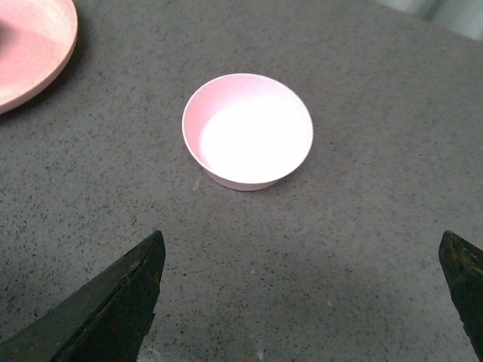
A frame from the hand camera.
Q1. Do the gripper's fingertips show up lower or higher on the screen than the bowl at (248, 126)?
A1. Lower

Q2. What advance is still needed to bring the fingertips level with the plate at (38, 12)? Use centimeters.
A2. 34.7 cm

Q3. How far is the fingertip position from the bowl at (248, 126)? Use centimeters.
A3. 27.2 cm

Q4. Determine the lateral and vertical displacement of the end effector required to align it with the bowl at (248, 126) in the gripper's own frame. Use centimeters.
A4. Left 3.1 cm, then down 7.6 cm

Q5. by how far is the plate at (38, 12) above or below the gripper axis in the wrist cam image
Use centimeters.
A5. Up 3.1 cm

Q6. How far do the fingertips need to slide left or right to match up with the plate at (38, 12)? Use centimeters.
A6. Left 27.9 cm

